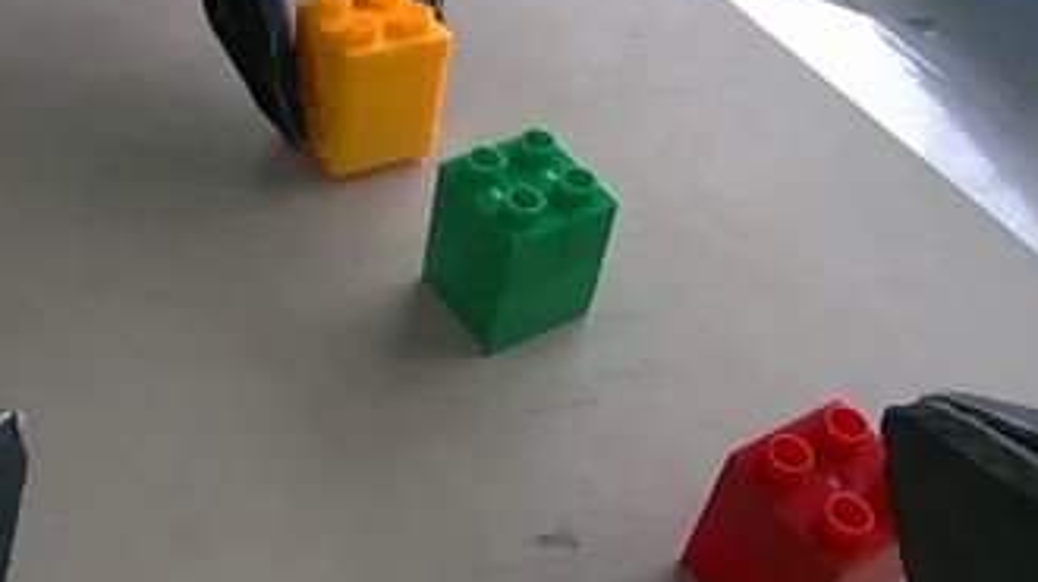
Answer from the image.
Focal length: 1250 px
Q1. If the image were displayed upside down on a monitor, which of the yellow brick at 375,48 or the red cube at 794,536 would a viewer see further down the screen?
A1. The yellow brick

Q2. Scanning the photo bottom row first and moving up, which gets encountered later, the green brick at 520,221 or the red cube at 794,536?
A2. The green brick

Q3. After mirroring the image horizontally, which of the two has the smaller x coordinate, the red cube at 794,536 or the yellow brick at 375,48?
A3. The red cube

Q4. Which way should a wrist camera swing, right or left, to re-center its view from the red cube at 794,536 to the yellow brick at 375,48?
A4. Left

